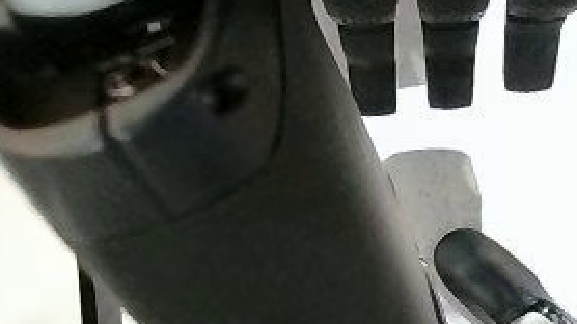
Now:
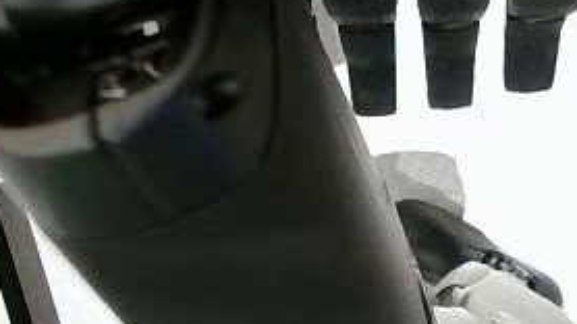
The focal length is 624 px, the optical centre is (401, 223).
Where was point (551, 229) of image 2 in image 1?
out of view
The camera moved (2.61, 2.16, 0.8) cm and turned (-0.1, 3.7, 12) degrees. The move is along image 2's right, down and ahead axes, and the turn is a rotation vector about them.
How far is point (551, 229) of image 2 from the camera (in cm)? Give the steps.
Match in image 1: out of view, so can't triangulate
Estimated depth ≈ 66.1 cm
